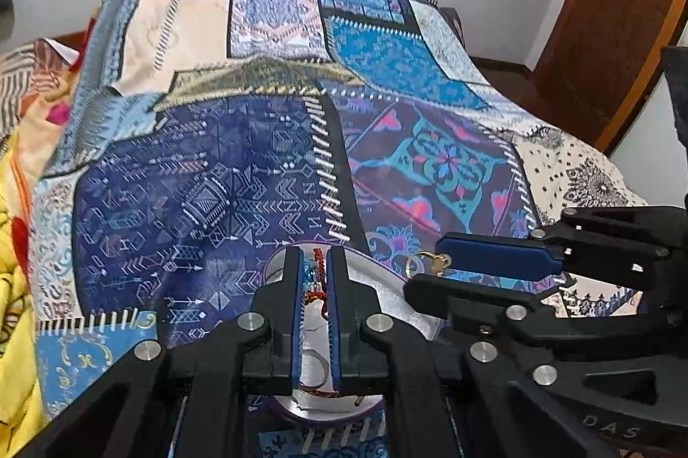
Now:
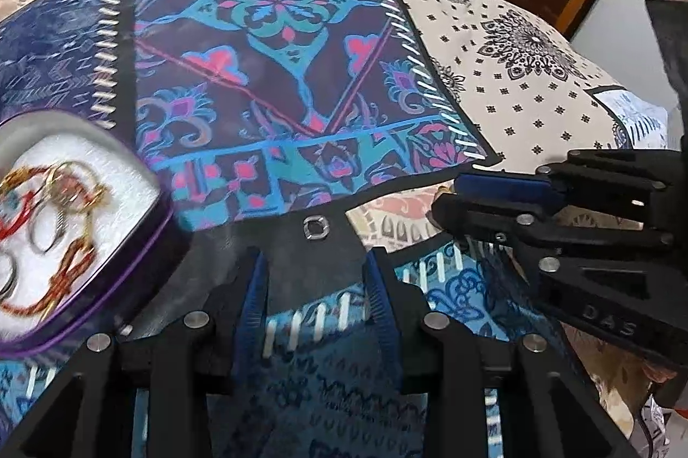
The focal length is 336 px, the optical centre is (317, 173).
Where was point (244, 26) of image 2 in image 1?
[433, 181]
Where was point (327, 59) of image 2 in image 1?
[481, 211]
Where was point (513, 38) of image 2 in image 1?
[588, 187]
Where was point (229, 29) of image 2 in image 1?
[423, 182]
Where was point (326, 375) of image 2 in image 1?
hidden
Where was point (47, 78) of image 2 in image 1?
[273, 193]
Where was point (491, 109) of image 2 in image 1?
hidden
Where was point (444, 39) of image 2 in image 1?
[544, 189]
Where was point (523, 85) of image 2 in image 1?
hidden
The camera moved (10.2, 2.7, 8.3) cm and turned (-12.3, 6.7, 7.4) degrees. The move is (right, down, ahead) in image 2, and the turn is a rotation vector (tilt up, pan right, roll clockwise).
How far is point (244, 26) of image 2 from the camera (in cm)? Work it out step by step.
Match in image 1: (433, 181)
Lens distortion: too large to triangulate
Depth by eye: about 18.4 cm
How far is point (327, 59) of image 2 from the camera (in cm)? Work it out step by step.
Match in image 1: (481, 211)
Lens distortion: too large to triangulate
Depth by eye: about 19.3 cm
